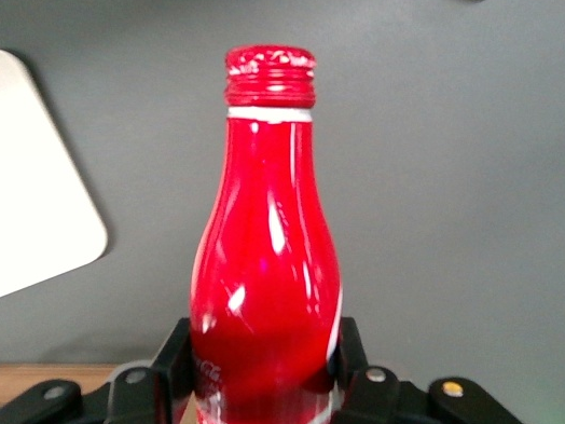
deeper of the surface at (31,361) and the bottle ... The surface at (31,361)
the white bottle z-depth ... No white bottle visible
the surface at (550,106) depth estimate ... 49.9 cm
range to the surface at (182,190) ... 51.3 cm
